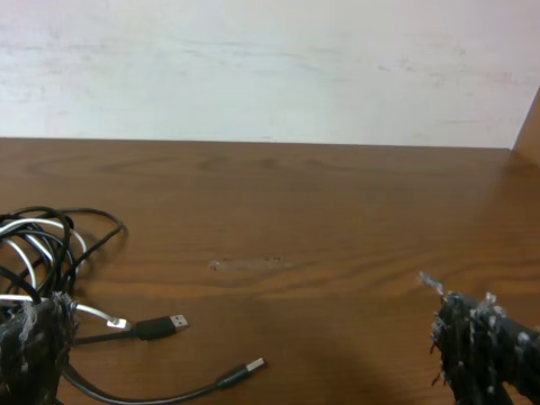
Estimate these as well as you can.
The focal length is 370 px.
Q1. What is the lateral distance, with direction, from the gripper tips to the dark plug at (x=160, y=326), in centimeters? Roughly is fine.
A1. left 7 cm

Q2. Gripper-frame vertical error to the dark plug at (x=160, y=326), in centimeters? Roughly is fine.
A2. down 14 cm

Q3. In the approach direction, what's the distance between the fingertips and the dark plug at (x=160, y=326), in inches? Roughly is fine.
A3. 6 in

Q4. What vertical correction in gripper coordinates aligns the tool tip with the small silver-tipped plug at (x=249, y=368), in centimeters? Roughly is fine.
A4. down 15 cm

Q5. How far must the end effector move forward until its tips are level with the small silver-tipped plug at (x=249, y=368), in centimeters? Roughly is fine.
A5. 12 cm

